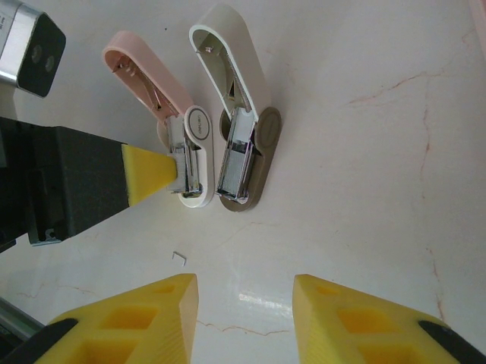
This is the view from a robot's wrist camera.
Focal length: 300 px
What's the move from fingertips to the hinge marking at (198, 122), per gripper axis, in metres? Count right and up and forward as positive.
-0.031, 0.019, 0.124
